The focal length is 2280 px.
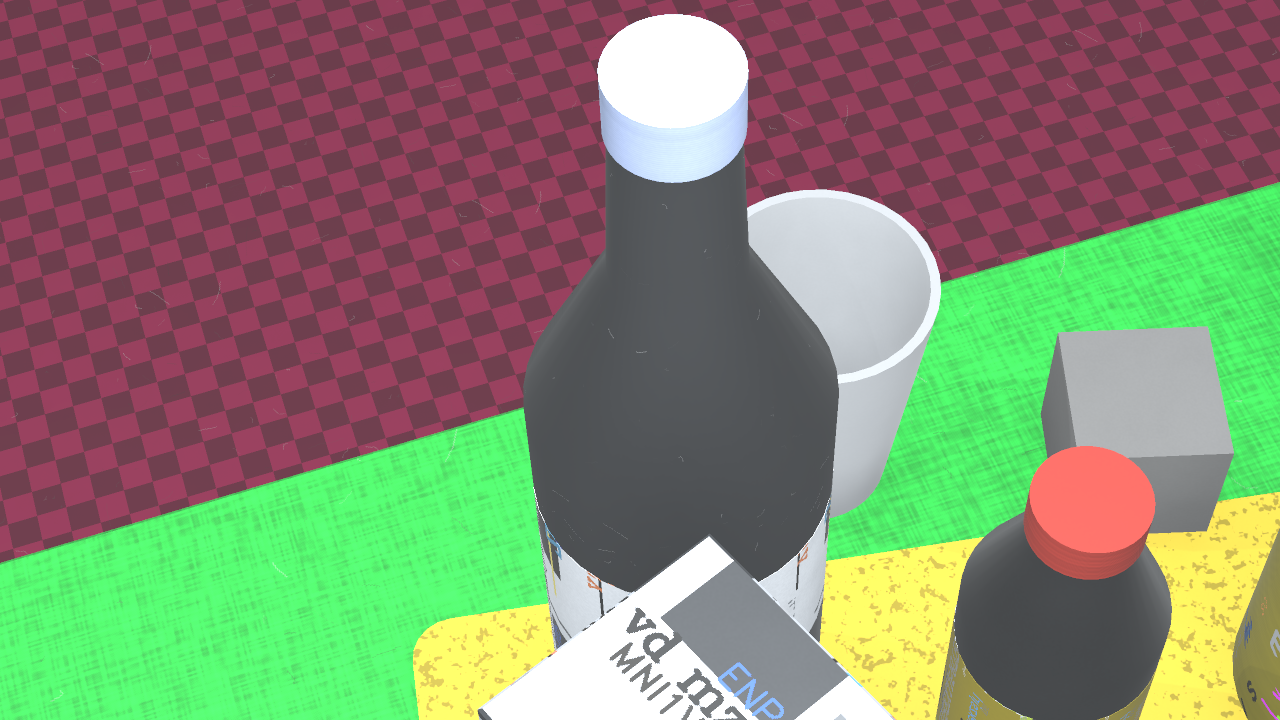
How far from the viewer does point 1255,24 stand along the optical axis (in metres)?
1.999

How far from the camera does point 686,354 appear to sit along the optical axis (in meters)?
0.503

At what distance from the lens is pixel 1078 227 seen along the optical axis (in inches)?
73.99

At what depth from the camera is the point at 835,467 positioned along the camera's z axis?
71.1 centimetres

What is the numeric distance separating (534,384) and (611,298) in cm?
4.7

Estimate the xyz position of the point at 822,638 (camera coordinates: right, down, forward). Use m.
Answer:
(0.057, 0.088, 0.718)

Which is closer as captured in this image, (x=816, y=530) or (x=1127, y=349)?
(x=816, y=530)

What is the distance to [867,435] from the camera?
0.698 metres

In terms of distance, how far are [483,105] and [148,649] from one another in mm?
1284

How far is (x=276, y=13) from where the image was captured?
2039mm

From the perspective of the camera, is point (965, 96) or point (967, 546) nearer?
point (967, 546)

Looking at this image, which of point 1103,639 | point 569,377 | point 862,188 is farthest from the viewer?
point 862,188

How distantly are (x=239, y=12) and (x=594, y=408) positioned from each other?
62.73 inches

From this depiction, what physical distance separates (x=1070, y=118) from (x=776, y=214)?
4.250 ft

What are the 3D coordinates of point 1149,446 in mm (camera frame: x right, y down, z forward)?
(156, 26, 699)

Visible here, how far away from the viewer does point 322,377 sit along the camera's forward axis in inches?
71.53

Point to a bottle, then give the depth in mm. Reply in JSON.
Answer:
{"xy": [678, 356], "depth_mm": 503}

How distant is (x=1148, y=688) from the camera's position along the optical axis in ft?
1.975
